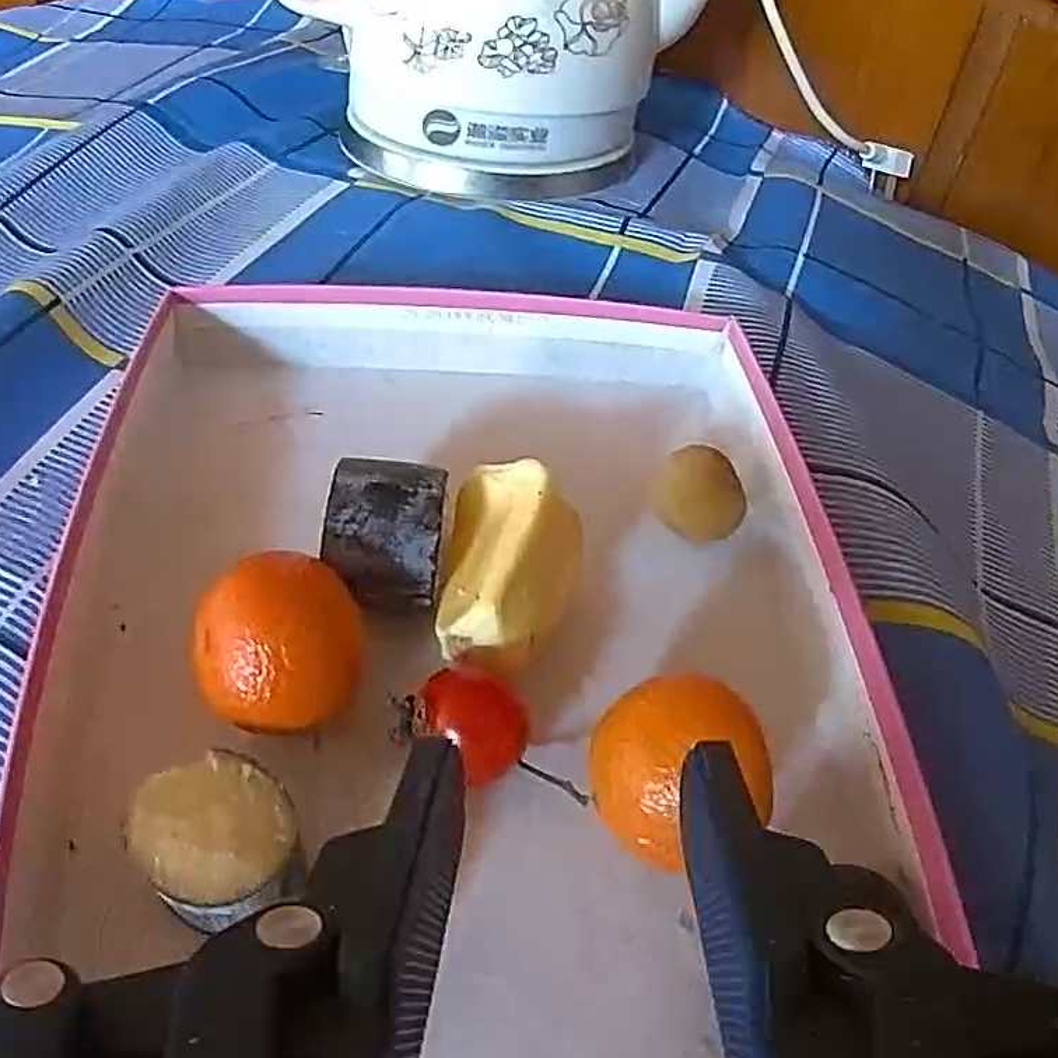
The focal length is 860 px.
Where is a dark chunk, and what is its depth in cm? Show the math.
Position in the image: (386, 532)
Opposite edges: (372, 611), (392, 461)
Size in the image = √((392 - 372)² + (611 - 461)²) = 151 px
True size ≈ 3.5 cm
Distance = focal length × true size / size in the image = 860 × 3.5 / 151 = 19.9 cm
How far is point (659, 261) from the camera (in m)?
0.343
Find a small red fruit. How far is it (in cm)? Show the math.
Position in the image: (477, 721)
Opposite edges: (426, 679), (520, 761)
Size in the image = √((520 - 426)² + (761 - 679)²) = 125 px
True size ≈ 2.6 cm
Distance = focal length × true size / size in the image = 860 × 2.6 / 125 = 17.9 cm
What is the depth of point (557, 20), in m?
0.316
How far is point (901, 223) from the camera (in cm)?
45.0
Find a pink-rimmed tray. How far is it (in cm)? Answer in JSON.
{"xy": [734, 624], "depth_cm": 22.8}
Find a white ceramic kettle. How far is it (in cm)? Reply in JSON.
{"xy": [498, 11], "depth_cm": 31.0}
